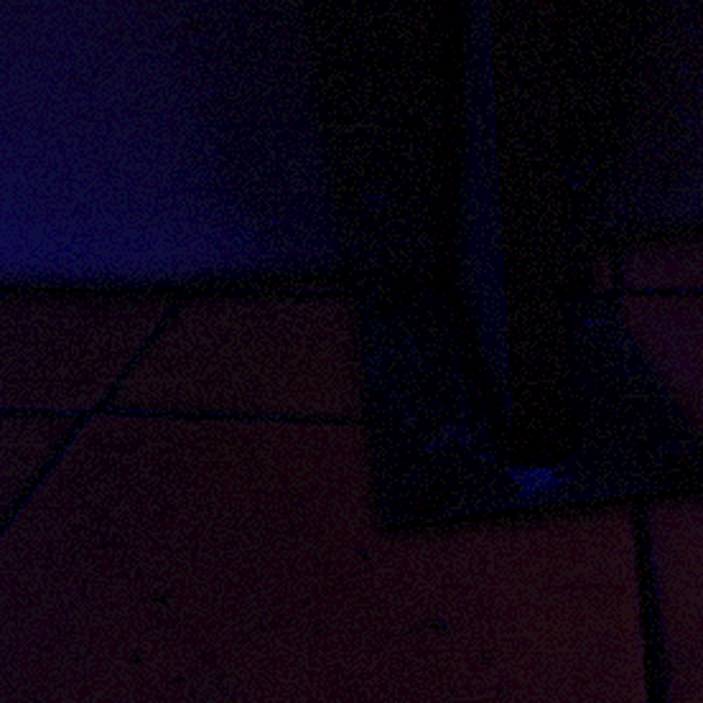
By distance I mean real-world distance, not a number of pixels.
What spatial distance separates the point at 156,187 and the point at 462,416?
71 centimetres

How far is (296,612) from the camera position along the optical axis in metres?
0.97

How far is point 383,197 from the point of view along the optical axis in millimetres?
1440

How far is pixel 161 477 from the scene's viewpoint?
1.24 m

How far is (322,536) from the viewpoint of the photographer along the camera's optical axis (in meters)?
1.09

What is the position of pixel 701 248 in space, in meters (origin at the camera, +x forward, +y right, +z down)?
(1.69, 0.72, -0.20)

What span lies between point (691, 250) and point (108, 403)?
1.19 meters

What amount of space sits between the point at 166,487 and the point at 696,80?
1121 mm

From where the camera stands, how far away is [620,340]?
1402mm

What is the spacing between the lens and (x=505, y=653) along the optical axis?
0.89 metres

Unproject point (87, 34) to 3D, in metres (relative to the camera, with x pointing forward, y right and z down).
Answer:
(1.34, -0.40, -0.48)

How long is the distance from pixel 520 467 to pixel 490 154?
16.8 inches

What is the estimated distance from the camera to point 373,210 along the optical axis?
1.46 metres

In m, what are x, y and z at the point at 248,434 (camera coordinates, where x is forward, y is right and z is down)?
(1.31, -0.16, 0.14)

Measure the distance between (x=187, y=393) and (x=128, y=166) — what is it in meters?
0.42

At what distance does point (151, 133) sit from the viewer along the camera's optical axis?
146cm

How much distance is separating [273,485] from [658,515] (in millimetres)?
540

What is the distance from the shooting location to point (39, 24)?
1326 millimetres
